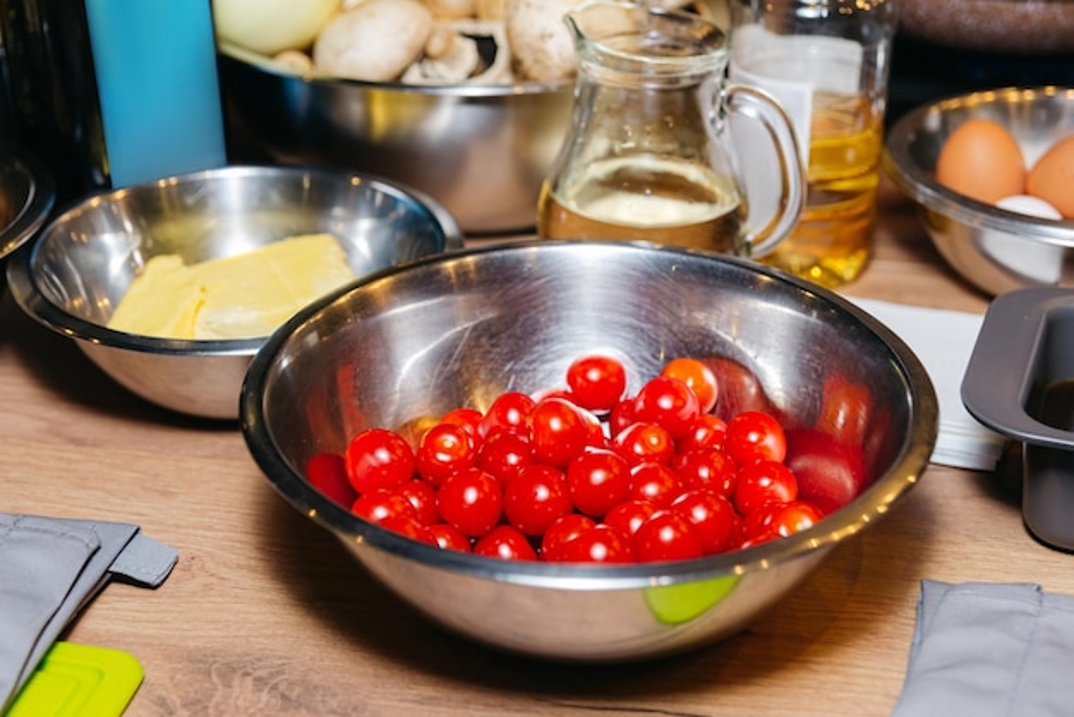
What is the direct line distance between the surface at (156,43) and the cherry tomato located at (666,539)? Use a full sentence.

The distance from the surface at (156,43) to the cherry tomato located at (666,539) is 42.9 centimeters.

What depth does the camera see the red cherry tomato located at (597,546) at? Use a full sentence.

The red cherry tomato located at (597,546) has a depth from the camera of 78.5 centimeters.

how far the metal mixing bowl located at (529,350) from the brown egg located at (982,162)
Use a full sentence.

In the real scene, the metal mixing bowl located at (529,350) and the brown egg located at (982,162) are separated by 28.3 centimeters, point to point.

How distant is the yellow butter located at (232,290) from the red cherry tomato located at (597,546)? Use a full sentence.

The actual distance between the red cherry tomato located at (597,546) and the yellow butter located at (232,290) is close to 29.1 centimeters.

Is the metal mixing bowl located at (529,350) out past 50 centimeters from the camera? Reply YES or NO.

YES.

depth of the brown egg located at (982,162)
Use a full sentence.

From the look of it, the brown egg located at (982,162) is 108.3 centimeters from the camera.

